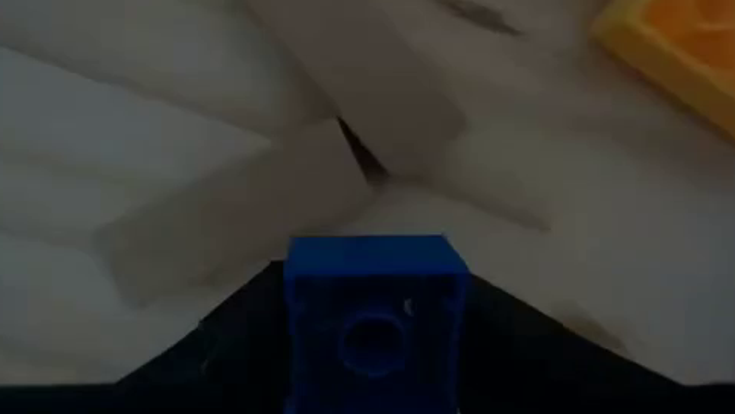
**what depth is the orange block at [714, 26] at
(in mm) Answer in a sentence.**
I'd estimate 124 mm.

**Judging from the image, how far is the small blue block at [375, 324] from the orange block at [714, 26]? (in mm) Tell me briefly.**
~109 mm

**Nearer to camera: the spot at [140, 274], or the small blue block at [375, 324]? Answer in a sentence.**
The small blue block at [375, 324] is nearer.

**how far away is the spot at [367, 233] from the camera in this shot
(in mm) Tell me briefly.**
148 mm or so.

